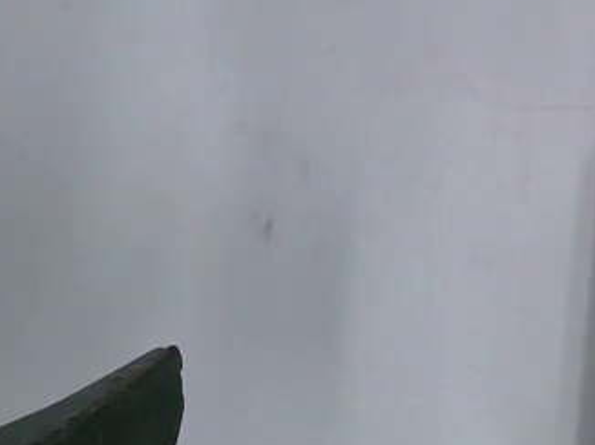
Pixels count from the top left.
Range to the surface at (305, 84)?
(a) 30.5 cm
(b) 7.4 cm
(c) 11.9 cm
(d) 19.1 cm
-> (a)
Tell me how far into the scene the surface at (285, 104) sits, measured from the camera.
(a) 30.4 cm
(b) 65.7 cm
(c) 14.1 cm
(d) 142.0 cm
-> (a)
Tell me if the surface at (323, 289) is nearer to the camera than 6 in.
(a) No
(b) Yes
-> (a)
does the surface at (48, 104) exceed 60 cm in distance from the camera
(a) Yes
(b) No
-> (b)
